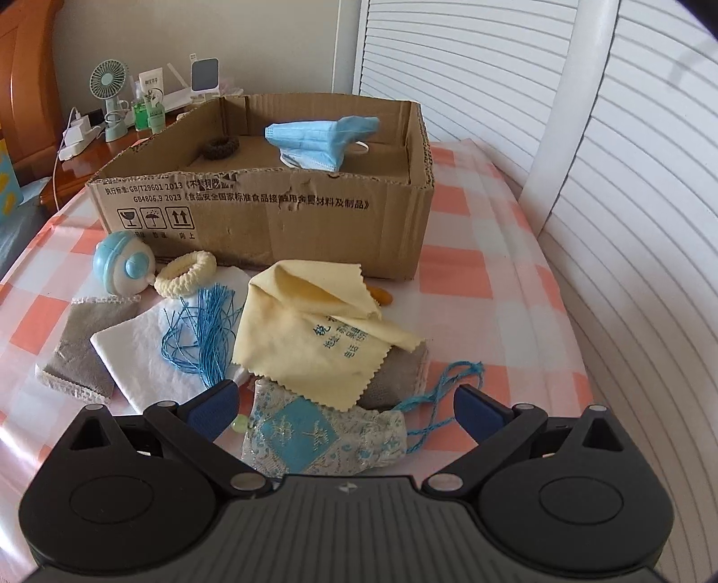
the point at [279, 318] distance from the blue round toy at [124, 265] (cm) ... 11.5
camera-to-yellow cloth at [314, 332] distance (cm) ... 17.9
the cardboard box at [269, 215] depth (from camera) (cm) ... 19.4
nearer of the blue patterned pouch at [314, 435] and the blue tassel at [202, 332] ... blue patterned pouch
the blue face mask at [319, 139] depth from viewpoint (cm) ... 25.8
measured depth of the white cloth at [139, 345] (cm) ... 17.3
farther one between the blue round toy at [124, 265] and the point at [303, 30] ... point at [303, 30]
